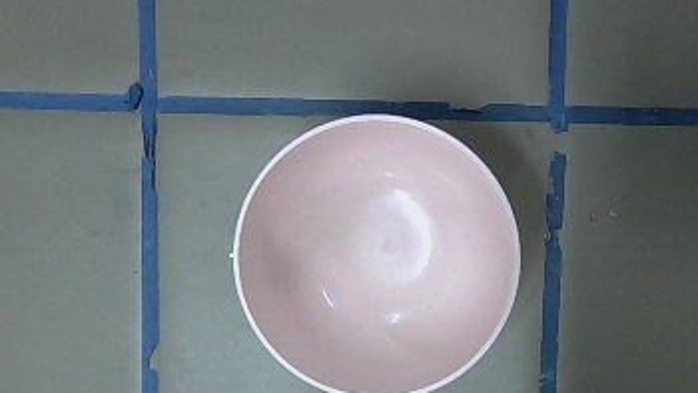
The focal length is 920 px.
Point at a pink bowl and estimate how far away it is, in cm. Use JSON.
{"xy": [379, 258], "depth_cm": 53.8}
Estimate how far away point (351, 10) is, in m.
0.53
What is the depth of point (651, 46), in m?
0.53
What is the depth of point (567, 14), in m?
0.53
